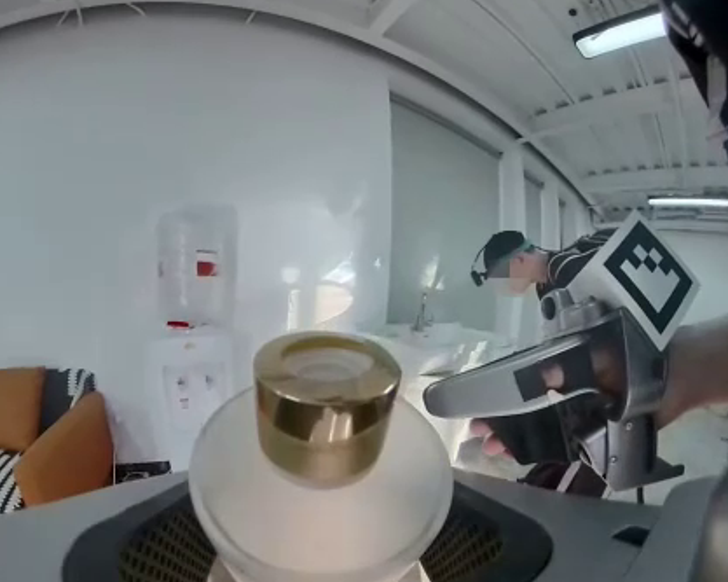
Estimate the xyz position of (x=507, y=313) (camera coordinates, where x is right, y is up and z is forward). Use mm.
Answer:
(1455, -192, 2598)

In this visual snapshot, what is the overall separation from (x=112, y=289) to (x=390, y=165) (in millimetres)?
1749

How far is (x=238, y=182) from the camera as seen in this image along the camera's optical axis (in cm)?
121.8

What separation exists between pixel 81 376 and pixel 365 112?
86.96 inches

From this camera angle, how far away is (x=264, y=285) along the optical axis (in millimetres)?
1285

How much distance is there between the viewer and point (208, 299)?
94.8 centimetres

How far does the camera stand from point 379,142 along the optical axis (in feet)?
5.542

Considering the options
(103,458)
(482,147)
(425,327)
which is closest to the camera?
(103,458)

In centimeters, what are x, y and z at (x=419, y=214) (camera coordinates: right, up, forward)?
(41.9, 57.3, 199.6)

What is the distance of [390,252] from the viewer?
67.68 inches

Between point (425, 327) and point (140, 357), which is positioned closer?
point (140, 357)

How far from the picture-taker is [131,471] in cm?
84.9

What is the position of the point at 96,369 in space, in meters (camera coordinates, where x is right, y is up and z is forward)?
(-1.251, -0.325, 0.821)

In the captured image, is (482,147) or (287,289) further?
(482,147)

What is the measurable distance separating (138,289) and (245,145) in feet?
2.952

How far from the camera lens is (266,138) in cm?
129.5

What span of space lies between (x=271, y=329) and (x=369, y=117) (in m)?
1.482

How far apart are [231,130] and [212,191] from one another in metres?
0.360

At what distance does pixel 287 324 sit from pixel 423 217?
1305mm

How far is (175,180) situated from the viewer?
3.457ft

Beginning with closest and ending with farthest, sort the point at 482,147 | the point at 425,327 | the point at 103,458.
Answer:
the point at 103,458 → the point at 425,327 → the point at 482,147

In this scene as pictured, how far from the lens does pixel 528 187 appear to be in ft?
10.096

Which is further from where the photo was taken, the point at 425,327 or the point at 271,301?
the point at 425,327
